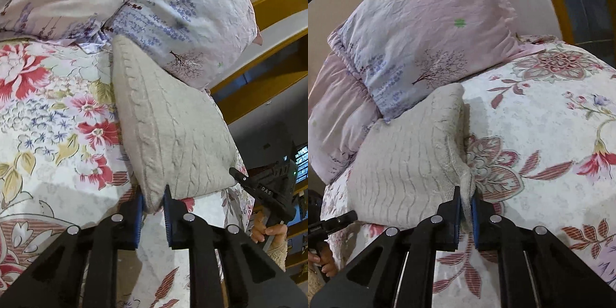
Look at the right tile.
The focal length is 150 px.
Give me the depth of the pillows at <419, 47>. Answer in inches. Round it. 9 in
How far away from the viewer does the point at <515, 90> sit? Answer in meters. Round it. 0.20 m
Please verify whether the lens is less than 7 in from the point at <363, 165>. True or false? false
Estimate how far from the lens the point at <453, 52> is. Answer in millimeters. 246 mm
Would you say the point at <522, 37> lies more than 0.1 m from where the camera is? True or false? true
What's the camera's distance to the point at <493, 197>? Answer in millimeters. 127 mm
